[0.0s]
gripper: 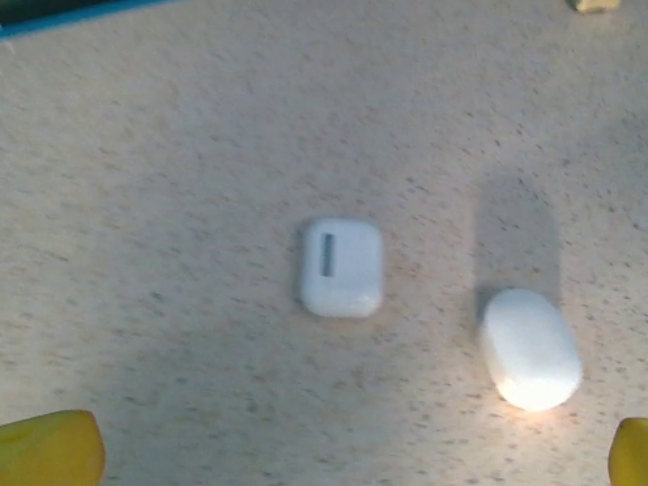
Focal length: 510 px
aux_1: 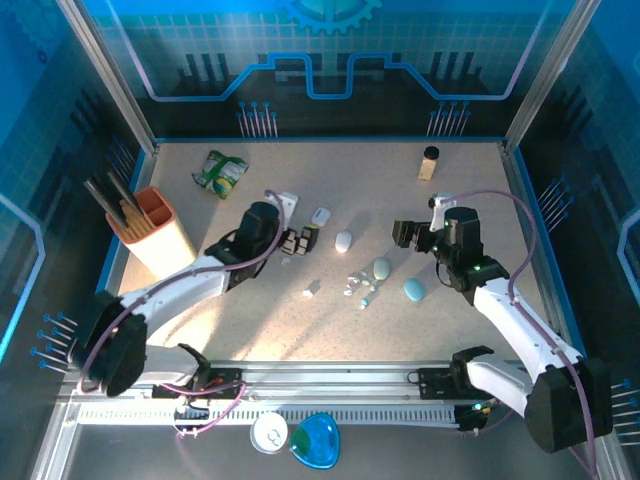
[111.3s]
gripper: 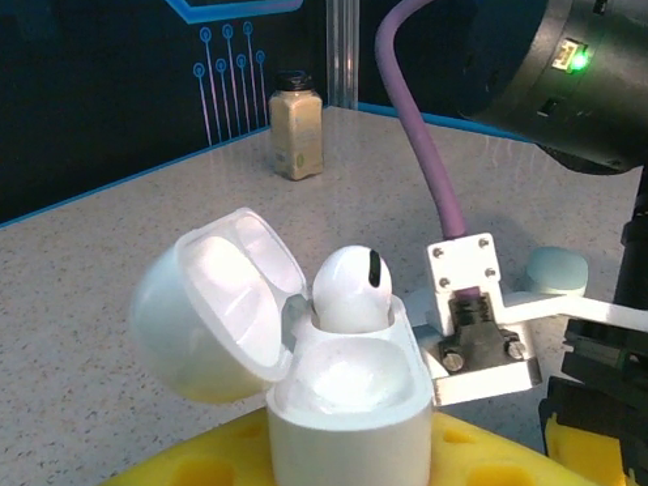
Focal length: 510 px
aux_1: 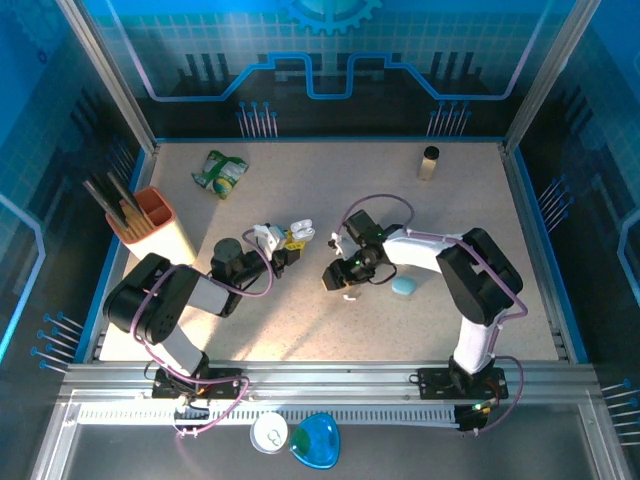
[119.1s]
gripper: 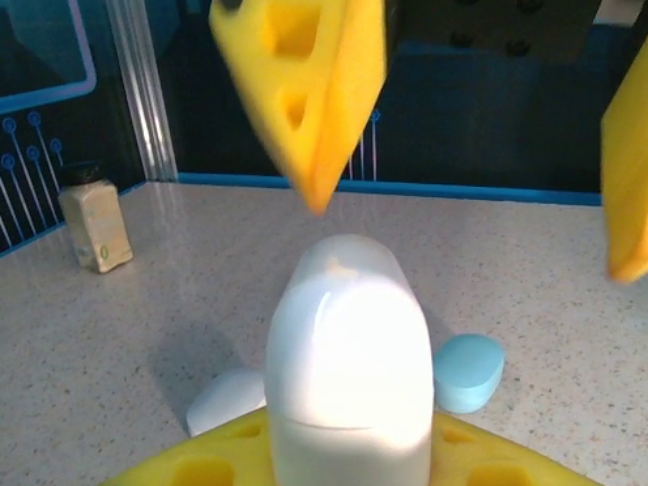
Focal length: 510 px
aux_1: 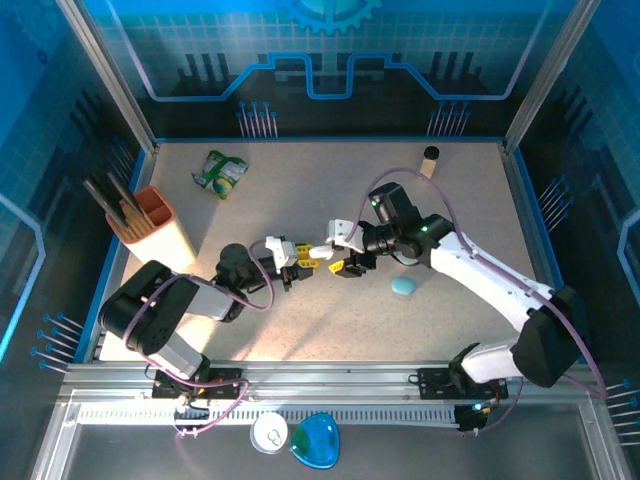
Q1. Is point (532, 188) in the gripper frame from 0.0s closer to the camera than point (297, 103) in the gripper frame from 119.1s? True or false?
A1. False.

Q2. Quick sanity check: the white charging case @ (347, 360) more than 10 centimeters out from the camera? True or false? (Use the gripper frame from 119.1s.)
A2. False.

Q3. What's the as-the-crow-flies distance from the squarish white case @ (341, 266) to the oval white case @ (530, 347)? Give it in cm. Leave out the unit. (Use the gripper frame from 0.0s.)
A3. 10.2

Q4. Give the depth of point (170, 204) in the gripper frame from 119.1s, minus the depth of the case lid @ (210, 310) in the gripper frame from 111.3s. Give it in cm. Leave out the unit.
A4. 64.5

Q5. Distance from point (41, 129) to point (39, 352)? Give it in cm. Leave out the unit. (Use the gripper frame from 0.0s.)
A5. 16.5

